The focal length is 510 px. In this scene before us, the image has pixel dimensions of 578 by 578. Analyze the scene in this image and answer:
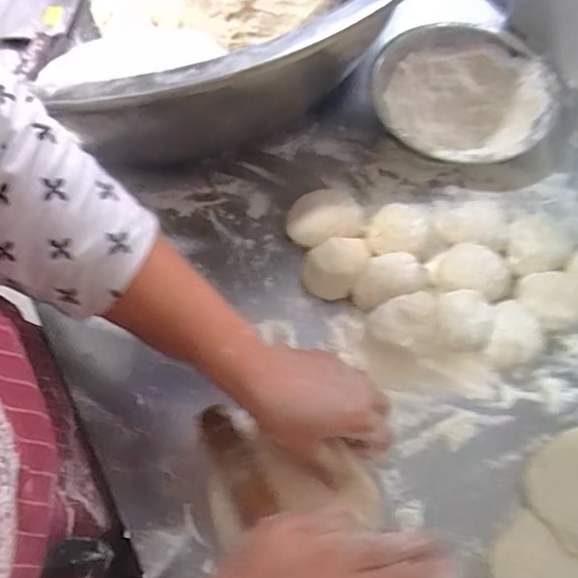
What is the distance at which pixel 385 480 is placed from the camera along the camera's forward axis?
393mm

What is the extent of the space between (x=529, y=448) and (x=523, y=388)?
0.160 feet

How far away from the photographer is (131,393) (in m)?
0.420

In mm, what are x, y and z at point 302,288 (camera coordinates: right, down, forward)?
(12, 0, 456)

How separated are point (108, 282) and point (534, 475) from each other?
341 mm

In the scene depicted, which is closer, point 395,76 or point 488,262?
point 488,262

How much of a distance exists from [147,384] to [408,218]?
0.882ft

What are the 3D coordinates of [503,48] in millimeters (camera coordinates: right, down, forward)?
(217, -243, 518)

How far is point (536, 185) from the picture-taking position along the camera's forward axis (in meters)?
0.498

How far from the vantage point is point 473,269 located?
431 millimetres

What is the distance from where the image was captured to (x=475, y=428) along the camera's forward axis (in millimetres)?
408

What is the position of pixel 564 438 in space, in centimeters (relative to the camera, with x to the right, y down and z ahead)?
(21.6, 11.7, 39.6)

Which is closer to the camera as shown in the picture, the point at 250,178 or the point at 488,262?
the point at 488,262

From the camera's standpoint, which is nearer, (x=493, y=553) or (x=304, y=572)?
(x=304, y=572)

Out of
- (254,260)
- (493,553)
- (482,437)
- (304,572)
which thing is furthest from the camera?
(254,260)

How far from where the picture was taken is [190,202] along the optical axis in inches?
19.60

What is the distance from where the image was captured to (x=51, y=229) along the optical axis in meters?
0.272

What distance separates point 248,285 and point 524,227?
251 millimetres

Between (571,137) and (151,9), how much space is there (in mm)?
479

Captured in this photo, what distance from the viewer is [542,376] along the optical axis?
0.425 m

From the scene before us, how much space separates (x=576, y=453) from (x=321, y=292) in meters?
0.237

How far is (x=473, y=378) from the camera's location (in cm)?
42.1

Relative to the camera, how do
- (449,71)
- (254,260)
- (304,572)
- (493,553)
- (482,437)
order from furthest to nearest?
(449,71) > (254,260) > (482,437) > (493,553) > (304,572)
